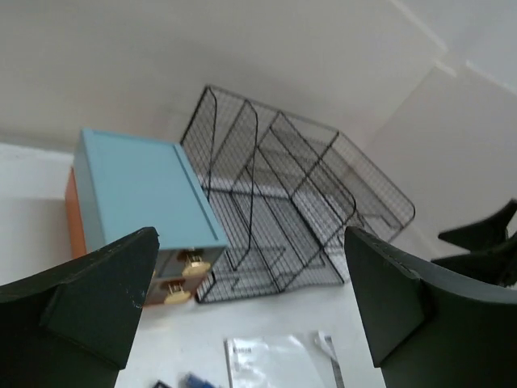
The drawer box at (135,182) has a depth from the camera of 440 millimetres.
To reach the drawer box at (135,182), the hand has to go left.
